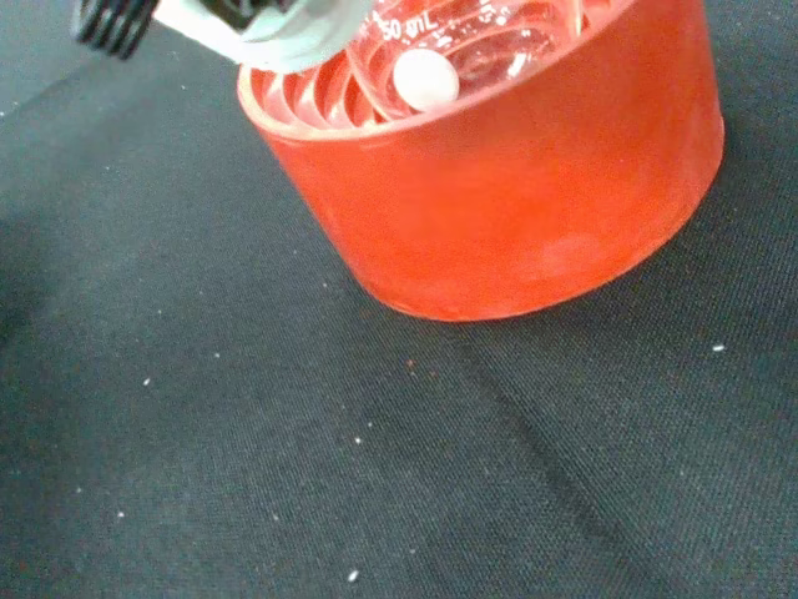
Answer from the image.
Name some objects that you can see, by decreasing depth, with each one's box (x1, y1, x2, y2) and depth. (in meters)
white ball: [393, 49, 460, 112], 0.146 m
red plastic bowl: [238, 0, 723, 321], 0.135 m

